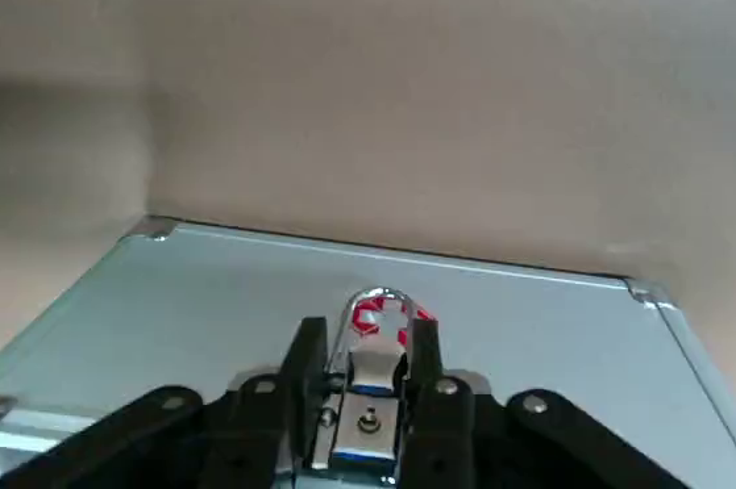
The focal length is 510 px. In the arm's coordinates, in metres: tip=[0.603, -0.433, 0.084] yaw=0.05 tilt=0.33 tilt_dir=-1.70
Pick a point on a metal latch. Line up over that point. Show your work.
Metal latch: pixel (373, 402)
Where the gripper would land: (371, 346)
Error right in the picture ≈ 0.003 m
Error up in the picture ≈ -0.002 m
Picture right, in the arm's axes = (cos(yaw), sin(yaw)) = (cos(0.05), sin(0.05)) = (0.999, 0.050)
Picture up, in the arm's axes = (-sin(yaw), cos(yaw)) = (-0.050, 0.999)
Move = error right × picture right + error up × picture up = 0.003 × (0.999, 0.050) + (-0.002) × (-0.050, 0.999) = (0.003, -0.002) m
Target = tip + move = (0.603, -0.433) + (0.003, -0.002) = (0.606, -0.435) m
Distance to move = √(0.003² + (-0.002)²) = 0.004 m
Already lined up (within 0.02 m)? 0.004 < 0.02, so yes
